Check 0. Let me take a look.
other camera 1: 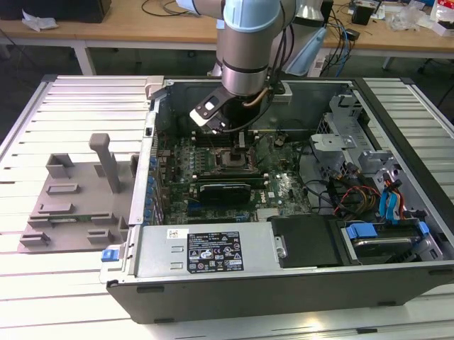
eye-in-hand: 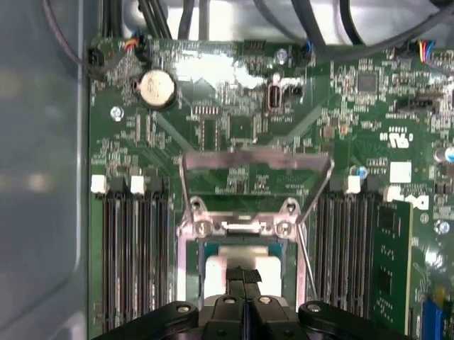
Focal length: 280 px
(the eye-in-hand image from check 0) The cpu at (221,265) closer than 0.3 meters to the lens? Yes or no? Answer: yes
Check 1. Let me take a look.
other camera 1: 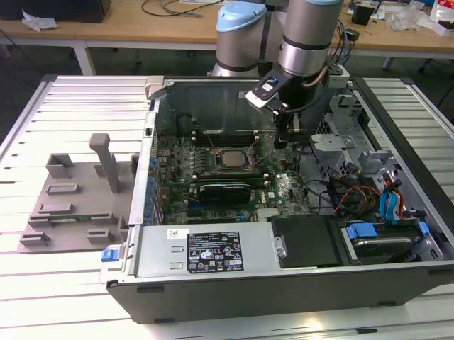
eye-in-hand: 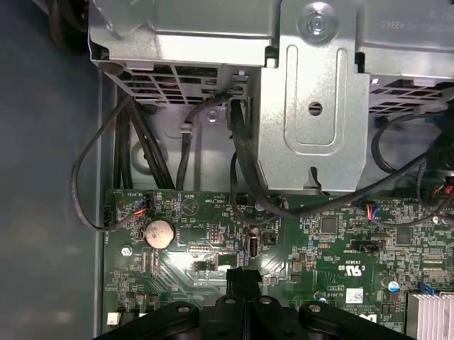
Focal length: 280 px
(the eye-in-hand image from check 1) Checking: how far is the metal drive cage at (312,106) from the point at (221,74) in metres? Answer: Just about 0.047 meters.
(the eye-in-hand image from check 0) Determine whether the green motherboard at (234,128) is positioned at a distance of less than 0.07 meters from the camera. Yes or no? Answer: no
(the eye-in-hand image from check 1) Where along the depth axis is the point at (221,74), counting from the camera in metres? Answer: Somewhere near 0.136 meters.
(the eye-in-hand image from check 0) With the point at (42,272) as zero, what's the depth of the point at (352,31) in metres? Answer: The point at (352,31) is 0.042 meters farther back.
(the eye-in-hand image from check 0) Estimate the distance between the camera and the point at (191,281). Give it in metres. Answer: I'd estimate 0.166 meters.
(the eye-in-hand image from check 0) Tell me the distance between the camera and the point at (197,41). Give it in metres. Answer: Maybe 0.164 meters.
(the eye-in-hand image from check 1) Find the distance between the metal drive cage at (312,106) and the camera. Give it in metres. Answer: The depth is 0.124 meters.
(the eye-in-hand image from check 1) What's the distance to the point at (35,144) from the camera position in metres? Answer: It's about 0.122 meters away.
